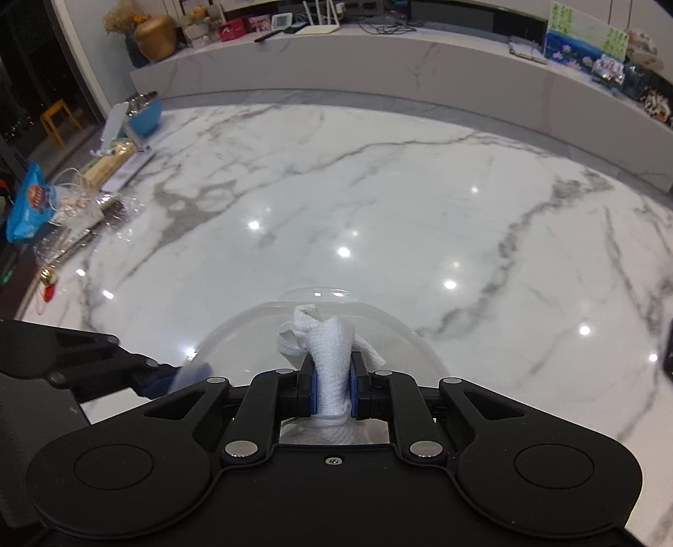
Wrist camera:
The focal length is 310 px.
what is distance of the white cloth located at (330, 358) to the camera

11.7 centimeters

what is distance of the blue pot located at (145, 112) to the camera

46.4 centimeters

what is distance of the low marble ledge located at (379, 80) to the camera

118.5 centimeters

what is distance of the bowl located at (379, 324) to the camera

24.1 centimeters

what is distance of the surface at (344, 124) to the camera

40.7 centimeters

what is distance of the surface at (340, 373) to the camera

11.3 centimeters

